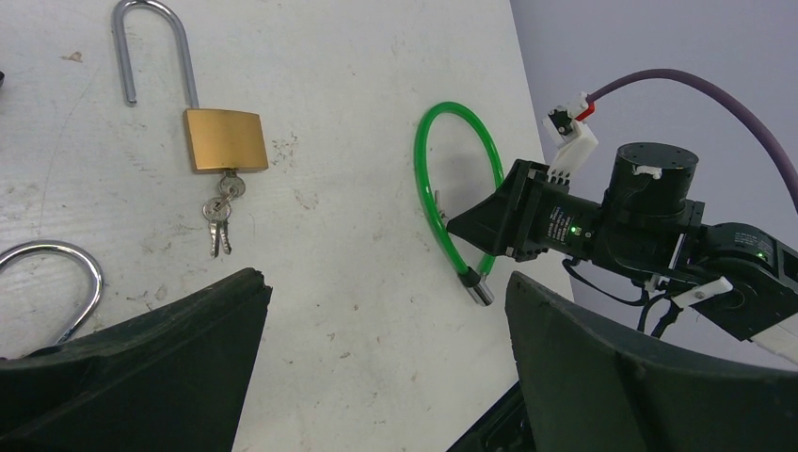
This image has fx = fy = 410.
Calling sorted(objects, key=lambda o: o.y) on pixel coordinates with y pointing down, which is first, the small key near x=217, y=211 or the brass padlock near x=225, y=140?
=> the brass padlock
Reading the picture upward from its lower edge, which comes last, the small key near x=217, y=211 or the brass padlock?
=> the brass padlock
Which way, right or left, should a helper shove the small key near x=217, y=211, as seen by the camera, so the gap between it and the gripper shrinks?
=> right
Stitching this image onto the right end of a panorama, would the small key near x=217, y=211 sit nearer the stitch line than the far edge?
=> yes
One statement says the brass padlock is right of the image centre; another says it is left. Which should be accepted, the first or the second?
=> the second
